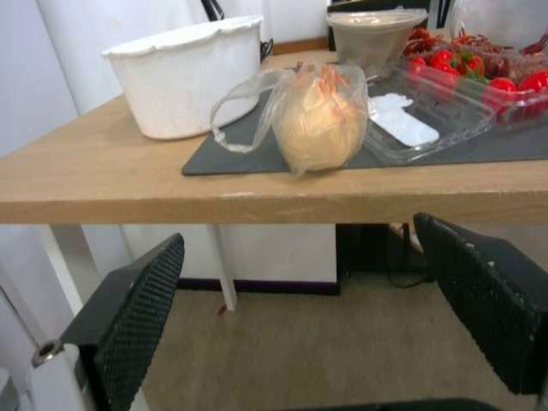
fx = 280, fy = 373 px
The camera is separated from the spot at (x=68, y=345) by 3 in.
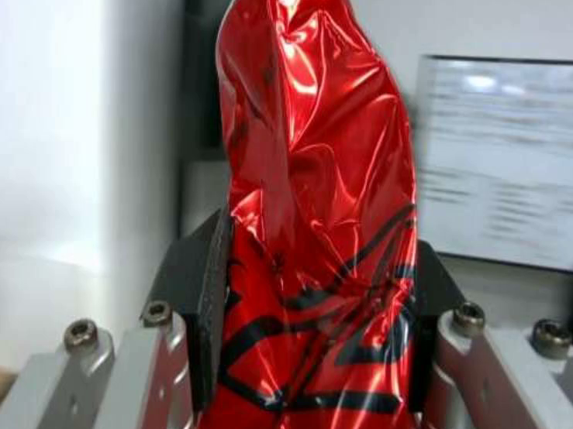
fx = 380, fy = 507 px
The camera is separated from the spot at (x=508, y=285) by 94 in.
